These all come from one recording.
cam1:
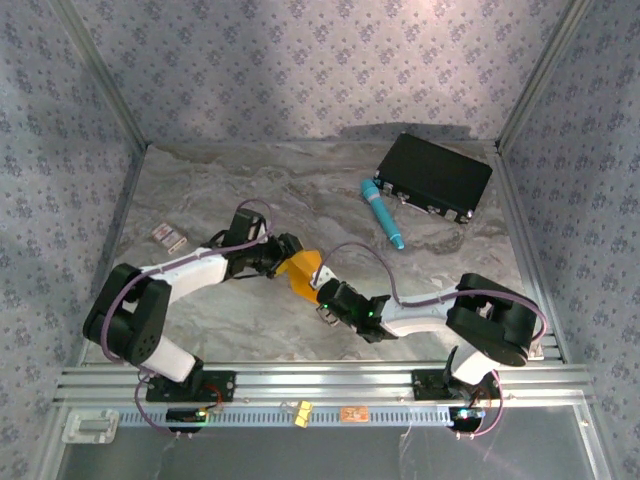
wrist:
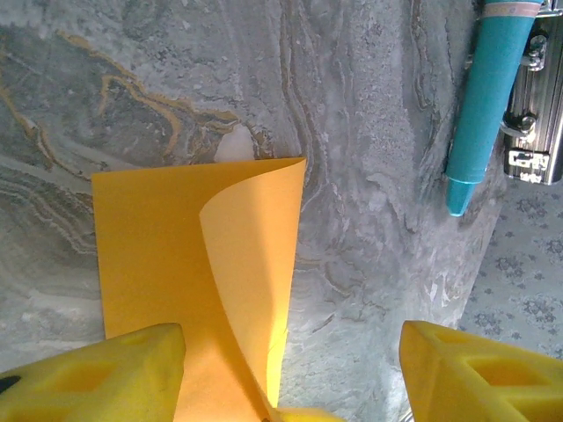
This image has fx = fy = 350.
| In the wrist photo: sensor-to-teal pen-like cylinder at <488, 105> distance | 11.0 in |
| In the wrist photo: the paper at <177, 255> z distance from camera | 5.1 in |
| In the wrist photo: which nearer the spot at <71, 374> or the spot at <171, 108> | The spot at <71, 374> |
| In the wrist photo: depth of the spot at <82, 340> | 4.6 in |
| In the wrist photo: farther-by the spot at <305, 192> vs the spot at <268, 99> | 1.4 in |
